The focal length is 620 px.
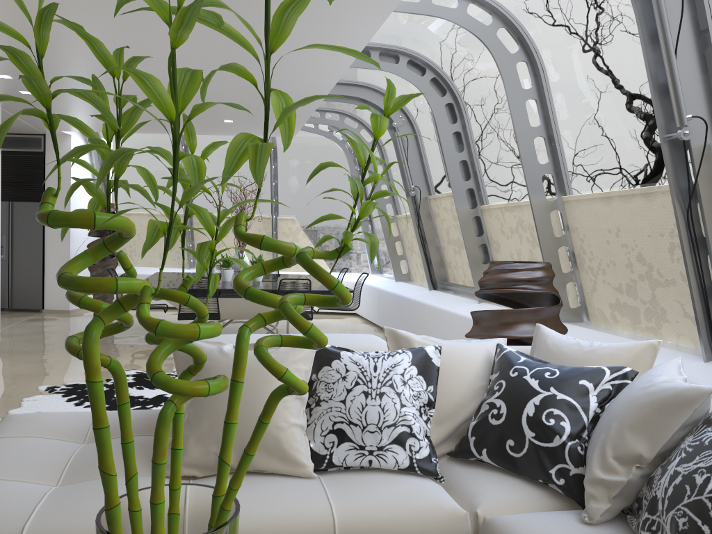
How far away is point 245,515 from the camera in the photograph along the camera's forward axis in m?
1.93

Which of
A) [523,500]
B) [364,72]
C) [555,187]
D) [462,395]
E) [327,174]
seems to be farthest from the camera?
[327,174]

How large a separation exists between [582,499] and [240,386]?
163cm

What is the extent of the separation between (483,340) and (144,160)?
943 centimetres

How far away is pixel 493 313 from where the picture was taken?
3977mm

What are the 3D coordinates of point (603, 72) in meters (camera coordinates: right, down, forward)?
(1.64, -1.29, 4.08)

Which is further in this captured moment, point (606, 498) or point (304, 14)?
point (304, 14)

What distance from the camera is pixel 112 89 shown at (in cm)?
671

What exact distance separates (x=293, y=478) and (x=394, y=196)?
7.38m

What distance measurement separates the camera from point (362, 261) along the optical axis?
37.4 feet

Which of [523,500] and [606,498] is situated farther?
[523,500]

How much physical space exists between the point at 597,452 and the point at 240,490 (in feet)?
3.89

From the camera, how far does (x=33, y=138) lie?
1041 cm

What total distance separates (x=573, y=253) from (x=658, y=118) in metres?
1.78

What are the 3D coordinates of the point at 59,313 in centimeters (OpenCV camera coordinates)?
(-484, 75, 1007)

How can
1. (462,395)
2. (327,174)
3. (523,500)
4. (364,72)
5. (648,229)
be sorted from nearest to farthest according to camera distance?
(523,500), (462,395), (648,229), (364,72), (327,174)

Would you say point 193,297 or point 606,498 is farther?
point 606,498

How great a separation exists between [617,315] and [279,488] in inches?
131

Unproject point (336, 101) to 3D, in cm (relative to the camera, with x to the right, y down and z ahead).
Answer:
(-23, -203, 756)

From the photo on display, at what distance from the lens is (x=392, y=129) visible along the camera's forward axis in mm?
7731

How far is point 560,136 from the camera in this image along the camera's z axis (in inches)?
188

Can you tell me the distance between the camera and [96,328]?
0.84 meters

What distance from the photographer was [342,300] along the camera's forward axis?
0.80 metres
